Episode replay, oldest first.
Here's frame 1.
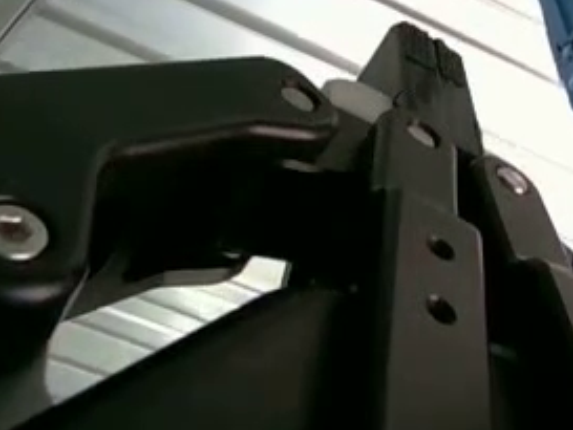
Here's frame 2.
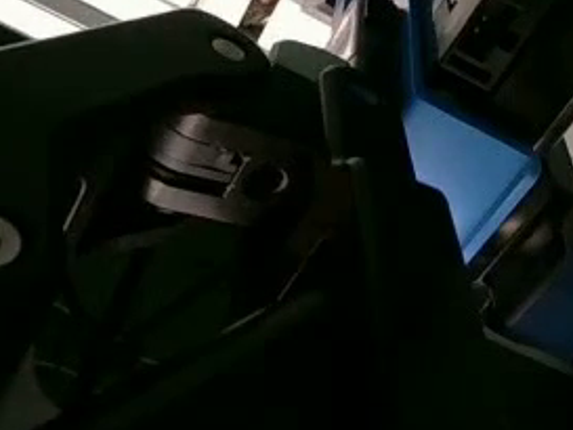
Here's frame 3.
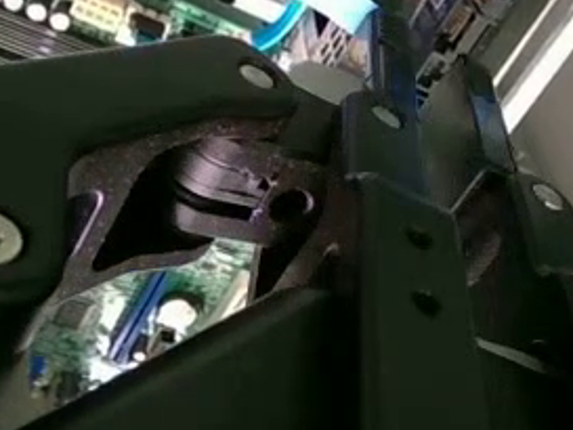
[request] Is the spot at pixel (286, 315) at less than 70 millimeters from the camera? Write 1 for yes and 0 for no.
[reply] 0
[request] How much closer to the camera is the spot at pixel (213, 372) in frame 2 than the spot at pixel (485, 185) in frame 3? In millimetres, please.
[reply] 60
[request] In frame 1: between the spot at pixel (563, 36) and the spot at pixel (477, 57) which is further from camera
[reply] spot at pixel (477, 57)
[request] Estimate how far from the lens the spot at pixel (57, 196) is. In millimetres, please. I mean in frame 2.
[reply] 81
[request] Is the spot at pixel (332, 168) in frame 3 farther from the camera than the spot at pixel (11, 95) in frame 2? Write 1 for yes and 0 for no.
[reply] 1
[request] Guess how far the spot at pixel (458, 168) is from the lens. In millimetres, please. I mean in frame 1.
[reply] 130
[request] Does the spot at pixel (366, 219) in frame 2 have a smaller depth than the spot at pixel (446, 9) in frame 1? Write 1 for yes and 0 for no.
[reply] 1
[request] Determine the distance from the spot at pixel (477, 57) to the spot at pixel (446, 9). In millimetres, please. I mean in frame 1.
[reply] 30
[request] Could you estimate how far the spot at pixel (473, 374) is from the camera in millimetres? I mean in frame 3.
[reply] 79
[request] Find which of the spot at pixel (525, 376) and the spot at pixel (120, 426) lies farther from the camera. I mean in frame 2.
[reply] spot at pixel (525, 376)
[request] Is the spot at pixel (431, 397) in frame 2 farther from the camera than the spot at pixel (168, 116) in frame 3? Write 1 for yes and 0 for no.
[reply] 0
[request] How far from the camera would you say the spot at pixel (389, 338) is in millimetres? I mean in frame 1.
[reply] 78
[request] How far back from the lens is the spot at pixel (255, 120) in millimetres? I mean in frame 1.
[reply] 105
